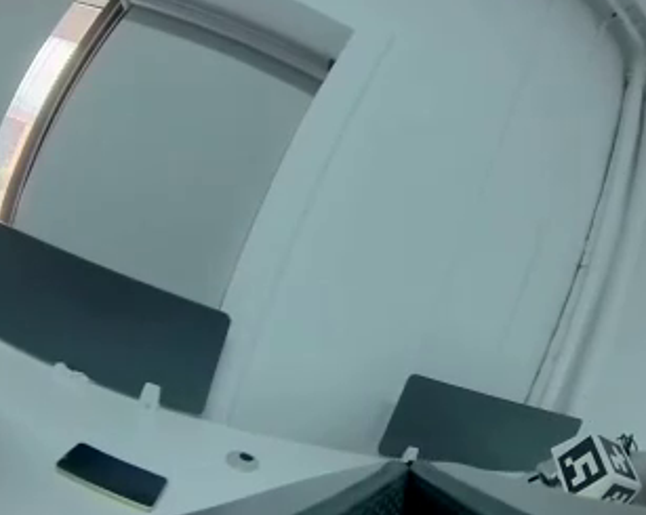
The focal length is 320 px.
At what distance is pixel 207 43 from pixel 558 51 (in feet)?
4.191

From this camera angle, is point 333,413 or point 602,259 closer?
point 333,413

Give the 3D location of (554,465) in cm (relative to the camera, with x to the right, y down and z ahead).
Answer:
(25.3, 23.4, 24.5)

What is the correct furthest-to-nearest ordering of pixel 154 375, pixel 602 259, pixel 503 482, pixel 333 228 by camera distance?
pixel 602 259 → pixel 333 228 → pixel 154 375 → pixel 503 482

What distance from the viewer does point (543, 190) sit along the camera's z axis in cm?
94.8

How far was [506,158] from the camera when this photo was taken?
91.4cm

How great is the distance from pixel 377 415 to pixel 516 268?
66.3 centimetres

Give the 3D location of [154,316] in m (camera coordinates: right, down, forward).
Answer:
(-0.353, 0.112, 0.645)

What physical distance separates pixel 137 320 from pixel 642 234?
1.794 m

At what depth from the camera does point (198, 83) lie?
91.8 cm

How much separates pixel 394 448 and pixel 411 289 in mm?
442

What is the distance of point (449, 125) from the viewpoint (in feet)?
2.864

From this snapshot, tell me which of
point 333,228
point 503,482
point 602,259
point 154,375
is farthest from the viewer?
point 602,259

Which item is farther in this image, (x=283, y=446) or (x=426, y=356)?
(x=426, y=356)

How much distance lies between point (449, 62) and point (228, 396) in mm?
1130

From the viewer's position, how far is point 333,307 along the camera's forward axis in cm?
80.9

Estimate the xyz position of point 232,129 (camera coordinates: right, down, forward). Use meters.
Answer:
(-0.268, -0.372, 0.932)

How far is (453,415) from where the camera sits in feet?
2.431

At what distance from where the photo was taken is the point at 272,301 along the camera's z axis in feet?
2.560

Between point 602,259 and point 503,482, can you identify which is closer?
point 503,482

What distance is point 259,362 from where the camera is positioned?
0.775 meters

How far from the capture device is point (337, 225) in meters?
0.810

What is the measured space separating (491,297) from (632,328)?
68.7cm
